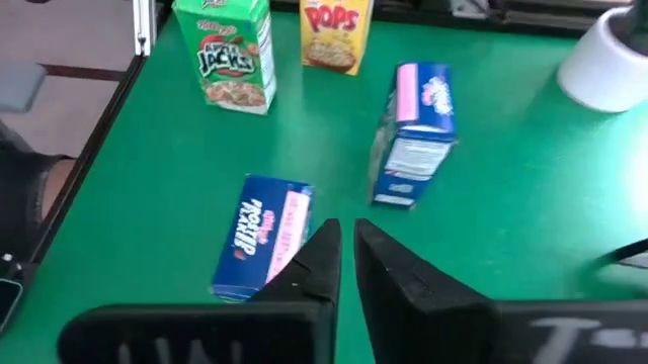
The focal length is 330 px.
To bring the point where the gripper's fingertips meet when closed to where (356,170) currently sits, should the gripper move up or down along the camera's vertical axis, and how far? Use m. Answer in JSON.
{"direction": "up", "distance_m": 0.030}

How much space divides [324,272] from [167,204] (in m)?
0.293

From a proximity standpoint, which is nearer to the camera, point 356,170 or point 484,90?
point 356,170

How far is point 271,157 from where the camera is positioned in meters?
0.352

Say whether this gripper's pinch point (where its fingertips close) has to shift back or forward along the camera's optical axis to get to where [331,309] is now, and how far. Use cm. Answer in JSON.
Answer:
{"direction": "back", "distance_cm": 4.7}

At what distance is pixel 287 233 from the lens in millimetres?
183

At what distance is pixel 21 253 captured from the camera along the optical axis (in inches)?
11.53

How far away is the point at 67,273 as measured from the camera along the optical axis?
28.6 centimetres

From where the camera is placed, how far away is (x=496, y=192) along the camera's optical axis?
0.340m

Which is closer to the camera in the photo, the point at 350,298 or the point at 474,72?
the point at 350,298

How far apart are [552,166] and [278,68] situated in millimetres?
336

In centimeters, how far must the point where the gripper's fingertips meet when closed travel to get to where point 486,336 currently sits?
7.3

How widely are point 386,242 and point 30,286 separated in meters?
0.336

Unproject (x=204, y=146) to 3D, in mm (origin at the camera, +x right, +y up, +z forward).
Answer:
(-127, 38, 356)

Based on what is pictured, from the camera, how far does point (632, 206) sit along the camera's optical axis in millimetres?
337

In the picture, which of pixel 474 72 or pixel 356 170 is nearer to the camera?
pixel 356 170

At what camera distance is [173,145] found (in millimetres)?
356

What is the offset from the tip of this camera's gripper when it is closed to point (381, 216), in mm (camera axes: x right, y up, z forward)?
(47, -16, 213)

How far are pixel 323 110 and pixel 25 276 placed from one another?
1.050 ft

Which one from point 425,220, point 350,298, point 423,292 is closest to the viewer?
point 423,292

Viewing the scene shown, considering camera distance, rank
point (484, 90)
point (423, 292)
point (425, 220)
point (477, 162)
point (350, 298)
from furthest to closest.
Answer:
1. point (484, 90)
2. point (477, 162)
3. point (425, 220)
4. point (350, 298)
5. point (423, 292)

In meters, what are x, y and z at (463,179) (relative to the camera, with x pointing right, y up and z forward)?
(0.148, 0.002, 0.347)

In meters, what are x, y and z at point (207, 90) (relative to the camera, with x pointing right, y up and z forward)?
(-0.126, 0.099, 0.362)

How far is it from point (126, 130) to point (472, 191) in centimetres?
37.6

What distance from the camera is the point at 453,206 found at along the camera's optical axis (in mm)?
331

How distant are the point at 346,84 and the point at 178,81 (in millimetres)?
205

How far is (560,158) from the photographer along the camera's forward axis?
14.34 inches
